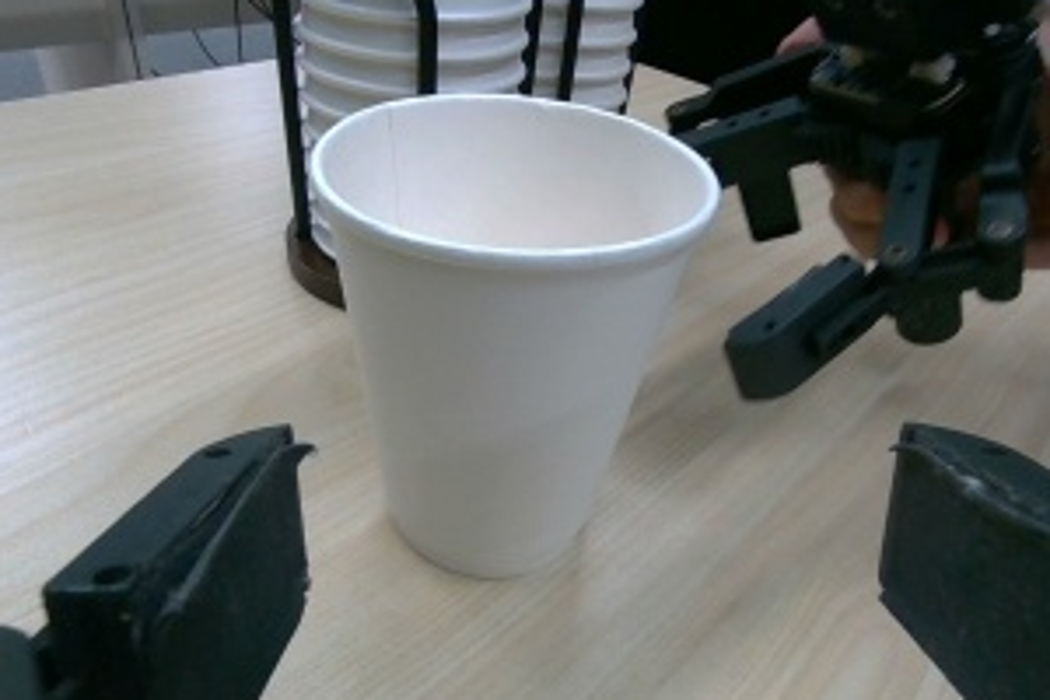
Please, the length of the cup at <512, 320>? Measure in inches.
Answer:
4.4 inches.
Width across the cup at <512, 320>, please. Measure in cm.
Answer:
7.2 centimeters.
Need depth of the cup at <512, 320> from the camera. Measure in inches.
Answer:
5.7 inches.
